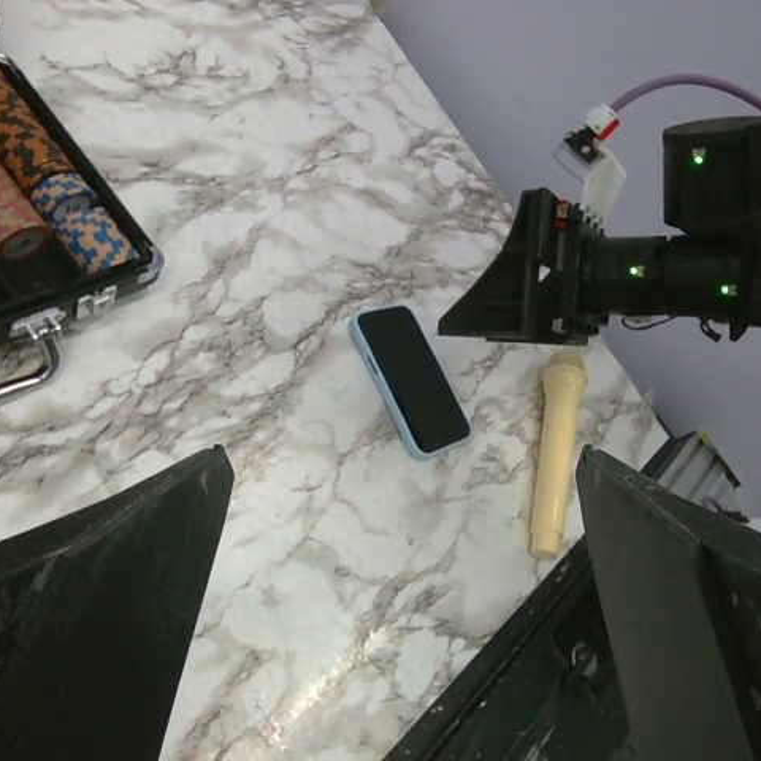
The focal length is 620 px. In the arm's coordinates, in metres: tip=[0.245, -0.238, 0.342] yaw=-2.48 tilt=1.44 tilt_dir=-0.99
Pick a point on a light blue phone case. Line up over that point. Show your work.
Light blue phone case: at (362, 344)
Where the gripper would land: (137, 646)
Offset right in the picture ~ 0.132 m
Offset up in the picture ~ 0.269 m
Picture right, in the arm's axes = (cos(yaw), sin(yaw)) = (cos(-2.48), sin(-2.48)) = (-0.789, -0.614)
Picture up, in the arm's axes = (-sin(yaw), cos(yaw)) = (0.614, -0.789)
Move = offset right * picture right + offset up * picture up = 0.132 * (-0.789, -0.614) + 0.269 * (0.614, -0.789) = (0.061, -0.293) m
New position = tip + move = (0.245, -0.238) + (0.061, -0.293) = (0.306, -0.531) m
Length of the move = sqrt(0.061**2 + (-0.293)**2) = 0.299 m
Lined up to begin with (within 0.02 m)? 0.299 >= 0.02, so no
